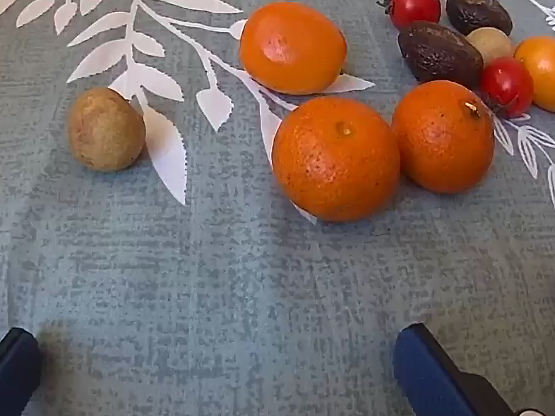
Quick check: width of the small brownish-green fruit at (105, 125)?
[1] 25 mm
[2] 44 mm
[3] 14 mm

1

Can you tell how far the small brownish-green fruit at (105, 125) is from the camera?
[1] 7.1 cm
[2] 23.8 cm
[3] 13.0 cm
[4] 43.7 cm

3

